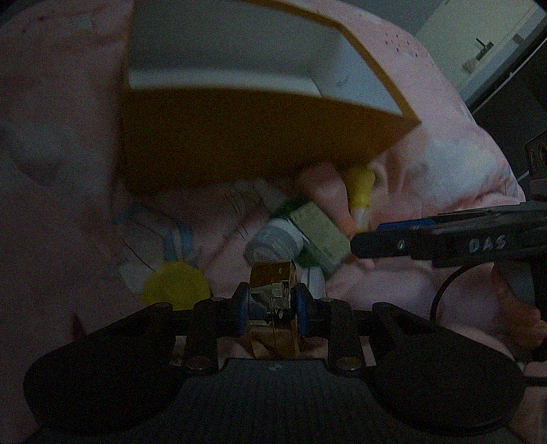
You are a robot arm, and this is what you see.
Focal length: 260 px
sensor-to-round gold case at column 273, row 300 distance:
129 mm
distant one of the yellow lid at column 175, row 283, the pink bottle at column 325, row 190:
the pink bottle
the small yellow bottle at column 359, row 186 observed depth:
273 mm
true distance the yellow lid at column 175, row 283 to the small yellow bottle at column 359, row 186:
213 mm
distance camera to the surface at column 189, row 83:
260 mm
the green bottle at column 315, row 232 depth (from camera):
227 mm
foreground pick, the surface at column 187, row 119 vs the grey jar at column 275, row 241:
the surface at column 187, row 119
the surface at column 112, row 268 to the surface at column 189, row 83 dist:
232 mm
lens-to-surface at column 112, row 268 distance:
147 mm
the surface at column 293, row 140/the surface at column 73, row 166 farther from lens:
the surface at column 293, row 140
